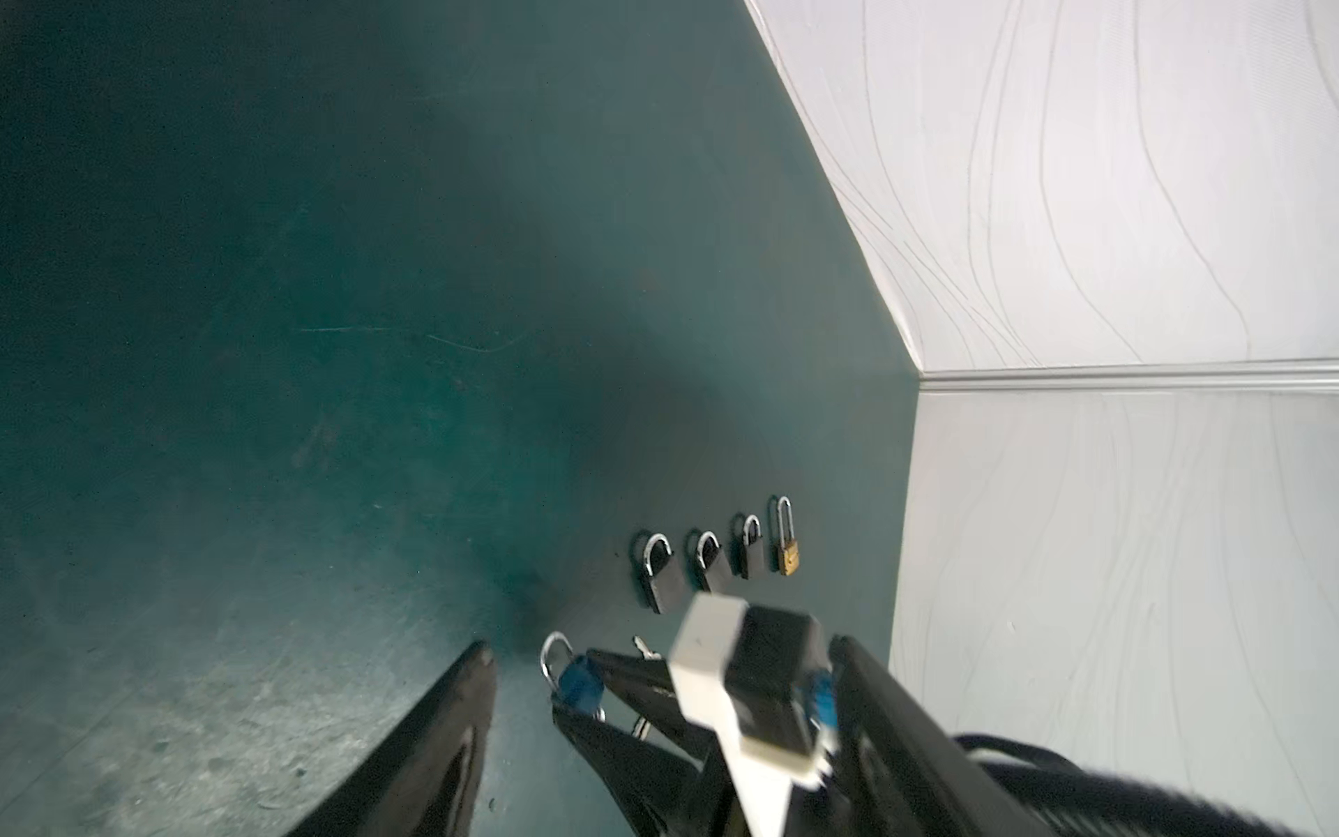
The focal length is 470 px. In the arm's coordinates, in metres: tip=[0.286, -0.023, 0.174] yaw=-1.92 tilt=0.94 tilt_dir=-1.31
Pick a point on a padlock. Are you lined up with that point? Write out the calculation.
Padlock: at (788, 547)
Where the gripper would land if it went straight down: (368, 532)
Gap right in the image ≈ 0.375 m
Gap up in the image ≈ -0.084 m
Image right, in the arm's axes = (cos(yaw), sin(yaw)) = (cos(-1.92), sin(-1.92)) = (-0.342, -0.940)
Image up, in the arm's axes = (-sin(yaw), cos(yaw)) = (0.940, -0.342)
Move = gap right × image right + gap up × image up = 0.375 × (-0.342, -0.940) + (-0.084) × (0.940, -0.342) = (-0.207, -0.324) m
Goal = tip + move = (0.286, -0.023) + (-0.207, -0.324) = (0.079, -0.347) m
Distance to move = √((-0.207)² + (-0.324)²) = 0.384 m
Lined up (within 0.02 m)? 0.384 ≥ 0.02, so no
